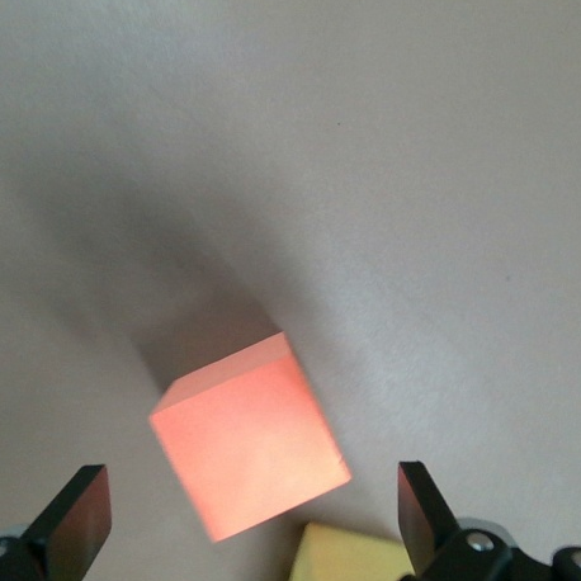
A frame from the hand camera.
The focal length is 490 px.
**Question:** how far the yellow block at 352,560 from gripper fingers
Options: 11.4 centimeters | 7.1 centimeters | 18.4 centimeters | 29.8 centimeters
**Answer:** 11.4 centimeters

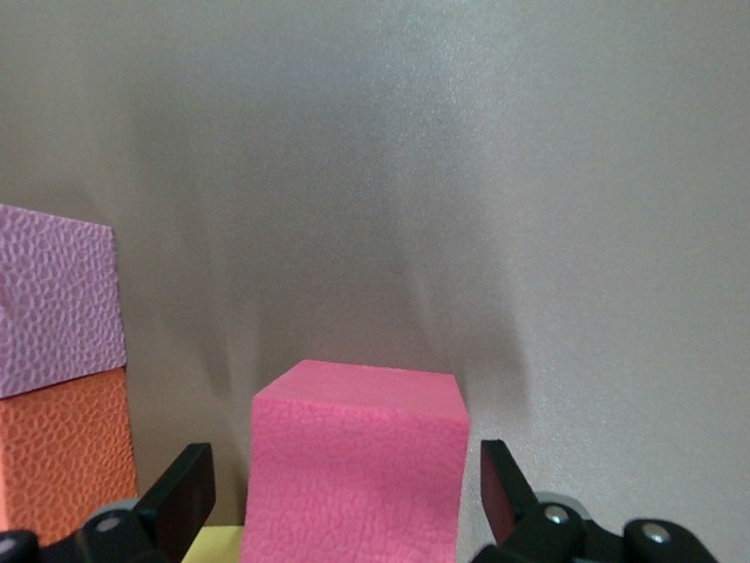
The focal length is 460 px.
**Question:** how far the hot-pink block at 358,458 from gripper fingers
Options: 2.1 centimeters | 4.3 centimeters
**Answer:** 4.3 centimeters

